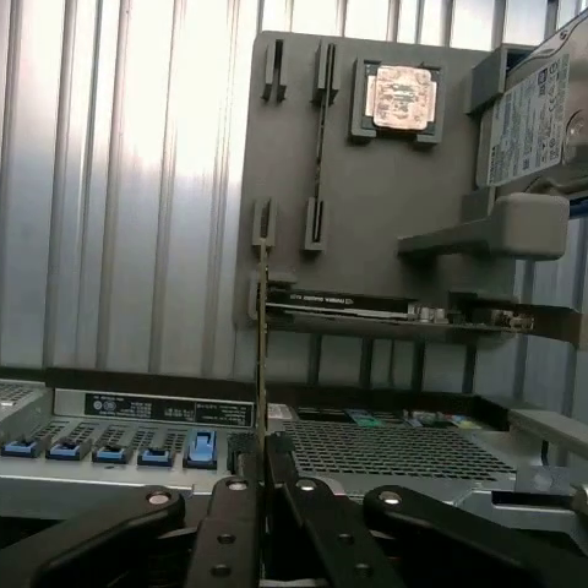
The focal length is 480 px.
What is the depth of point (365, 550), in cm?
8.0
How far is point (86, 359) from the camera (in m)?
0.36
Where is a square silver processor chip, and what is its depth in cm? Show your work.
Location: (401, 94)
Endpoints: (366, 95), (434, 100)
Apparent span = √((434 − 366)² + (100 − 95)²) = 68 px
Actual span ≈ 4.9 cm
Distance = focal length × actual span / apparent span = 480 × 4.9 / 68 = 34.6 cm
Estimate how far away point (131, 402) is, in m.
0.34
